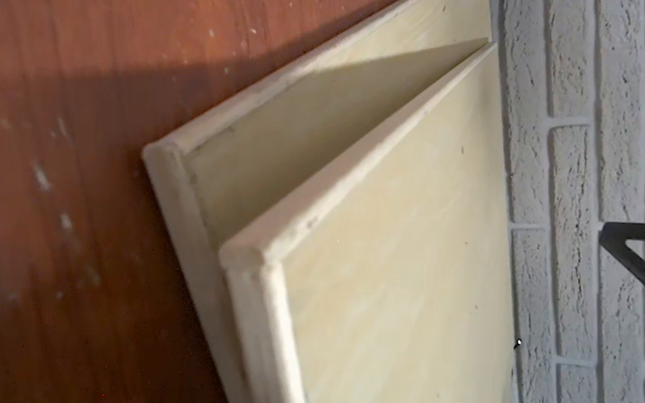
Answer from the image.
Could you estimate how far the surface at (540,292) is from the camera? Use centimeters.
Roughly 56.5 cm
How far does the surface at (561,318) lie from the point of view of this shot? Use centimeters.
Roughly 56.0 cm
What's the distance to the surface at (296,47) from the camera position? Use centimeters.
Roughly 15.3 cm
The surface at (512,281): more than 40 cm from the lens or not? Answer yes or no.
Yes
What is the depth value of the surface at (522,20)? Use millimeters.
Roughly 515 mm
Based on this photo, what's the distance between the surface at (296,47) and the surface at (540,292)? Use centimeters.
Roughly 50.5 cm
